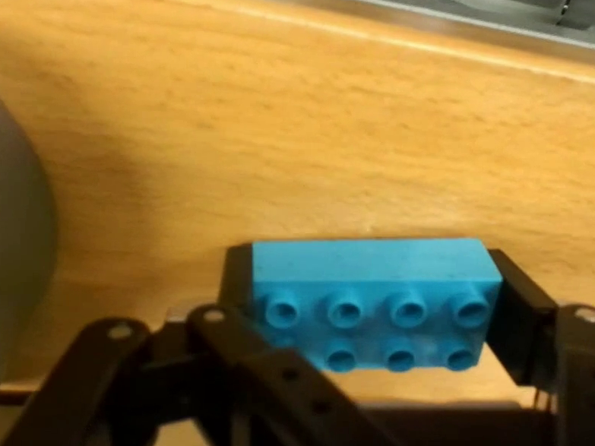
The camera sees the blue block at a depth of fourteen centimetres.
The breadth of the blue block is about four centimetres.
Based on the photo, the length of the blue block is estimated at seven centimetres.
